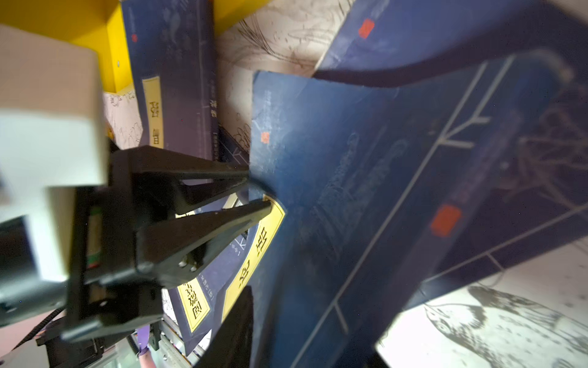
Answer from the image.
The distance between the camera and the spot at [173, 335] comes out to three hundred fifty-seven millimetres.
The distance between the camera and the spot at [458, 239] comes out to one hundred millimetres.
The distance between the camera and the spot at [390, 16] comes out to ninety-three millimetres.
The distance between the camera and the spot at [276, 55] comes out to one hundred fifty-nine millimetres.
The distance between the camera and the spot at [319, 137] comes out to one hundred twenty millimetres.
